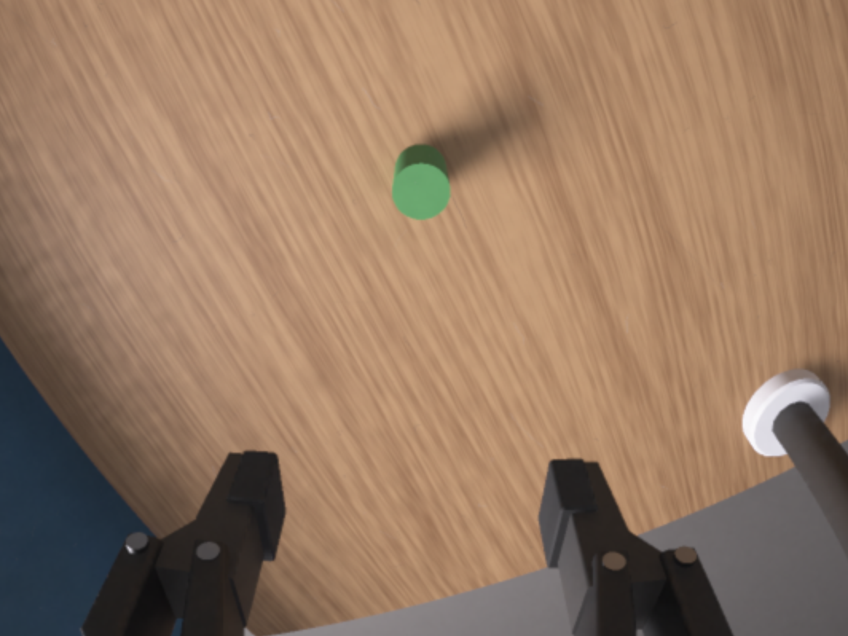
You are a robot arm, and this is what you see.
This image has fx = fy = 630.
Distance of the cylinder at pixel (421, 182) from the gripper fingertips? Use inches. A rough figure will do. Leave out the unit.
10
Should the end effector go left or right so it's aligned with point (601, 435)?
right
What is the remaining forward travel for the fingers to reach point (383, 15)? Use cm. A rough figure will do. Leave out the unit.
32
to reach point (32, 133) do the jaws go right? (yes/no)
No.
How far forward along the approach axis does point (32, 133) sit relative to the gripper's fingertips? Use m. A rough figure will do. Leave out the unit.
0.31
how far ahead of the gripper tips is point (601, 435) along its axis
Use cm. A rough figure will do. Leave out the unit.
32
